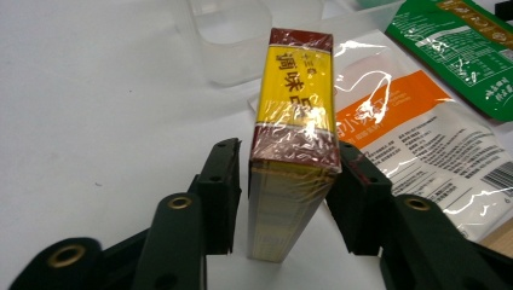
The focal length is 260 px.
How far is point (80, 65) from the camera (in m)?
0.252
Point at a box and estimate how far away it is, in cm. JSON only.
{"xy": [294, 132], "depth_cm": 7.0}
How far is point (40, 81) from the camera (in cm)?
23.8
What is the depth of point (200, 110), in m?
0.230
